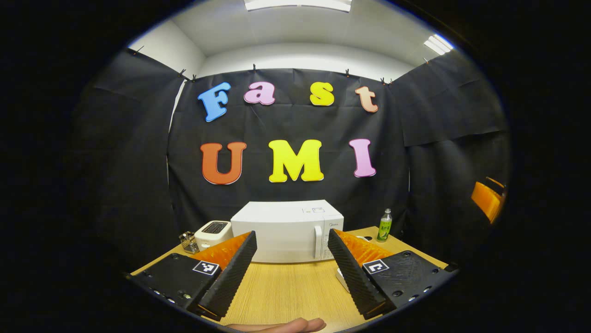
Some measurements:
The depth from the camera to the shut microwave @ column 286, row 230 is 0.46 metres.
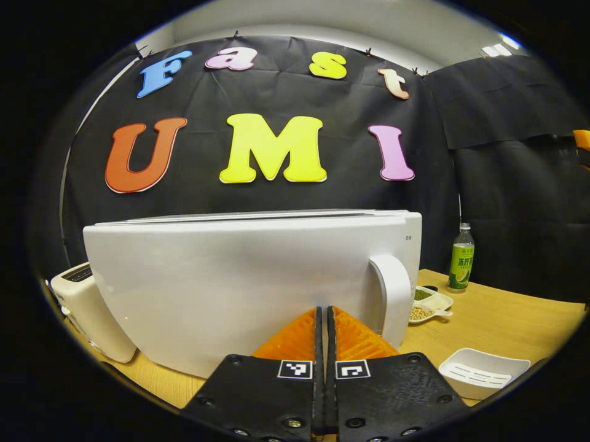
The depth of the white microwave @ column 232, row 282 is 0.14 metres.
